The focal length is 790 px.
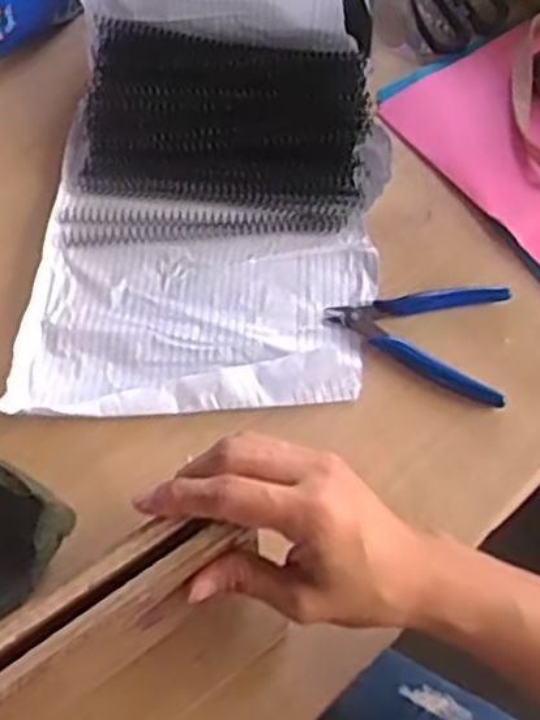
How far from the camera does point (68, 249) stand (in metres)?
0.59

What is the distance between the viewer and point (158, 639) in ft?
1.55

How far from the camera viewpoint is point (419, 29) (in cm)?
68.5

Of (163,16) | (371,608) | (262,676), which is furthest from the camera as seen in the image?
(163,16)

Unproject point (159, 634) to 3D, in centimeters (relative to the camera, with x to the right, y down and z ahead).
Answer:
(-6.2, 15.0, 47.3)

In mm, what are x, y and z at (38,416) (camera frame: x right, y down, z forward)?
(-149, 35, 519)

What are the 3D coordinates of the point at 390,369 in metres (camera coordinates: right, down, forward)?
(0.083, 0.005, 0.555)

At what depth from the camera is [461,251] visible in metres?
0.60

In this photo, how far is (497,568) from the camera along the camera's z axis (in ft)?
1.45

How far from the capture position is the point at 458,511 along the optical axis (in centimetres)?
52.9

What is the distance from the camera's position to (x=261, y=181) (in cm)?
60.9

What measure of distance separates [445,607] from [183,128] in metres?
0.39

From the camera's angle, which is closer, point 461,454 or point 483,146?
point 461,454

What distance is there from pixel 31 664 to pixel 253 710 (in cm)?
16.0

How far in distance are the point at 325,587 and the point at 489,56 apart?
46.4 centimetres

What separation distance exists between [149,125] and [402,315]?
0.24 meters

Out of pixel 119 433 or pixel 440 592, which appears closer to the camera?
pixel 440 592

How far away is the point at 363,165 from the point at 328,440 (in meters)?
0.22

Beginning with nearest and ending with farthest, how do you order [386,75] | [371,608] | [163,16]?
1. [371,608]
2. [163,16]
3. [386,75]

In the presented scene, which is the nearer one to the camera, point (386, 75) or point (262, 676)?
point (262, 676)

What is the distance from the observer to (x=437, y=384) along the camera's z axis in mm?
552

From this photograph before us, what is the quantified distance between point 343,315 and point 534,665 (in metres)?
0.24

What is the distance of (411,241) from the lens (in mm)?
606
